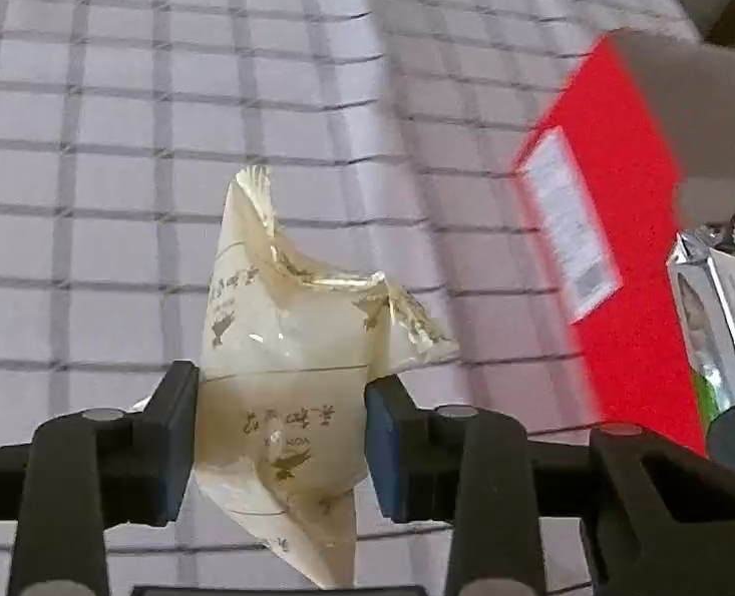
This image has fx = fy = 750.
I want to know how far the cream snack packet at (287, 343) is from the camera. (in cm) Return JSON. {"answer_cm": 14.5}
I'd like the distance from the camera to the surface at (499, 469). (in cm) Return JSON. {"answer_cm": 9.0}
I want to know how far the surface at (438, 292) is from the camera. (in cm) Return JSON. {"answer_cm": 36.4}
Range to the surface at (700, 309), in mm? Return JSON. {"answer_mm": 233}
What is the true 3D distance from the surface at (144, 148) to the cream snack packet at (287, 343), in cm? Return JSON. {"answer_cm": 24.0}
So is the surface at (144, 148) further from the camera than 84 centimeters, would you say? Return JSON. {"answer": false}
